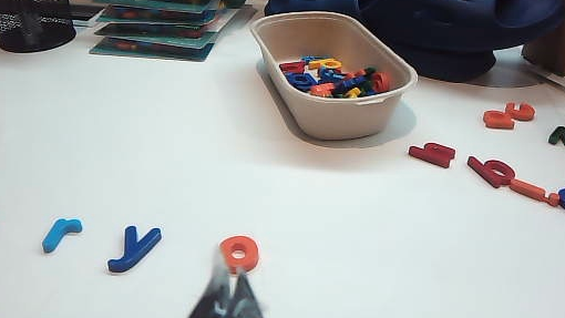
Query: Distance from the end of the fingers to the slippers at (449, 7), please.
Result: 44.2 cm
Query: how far sideways is the tray at (329, 114) from the tool tip
Result: 4.4 cm to the right
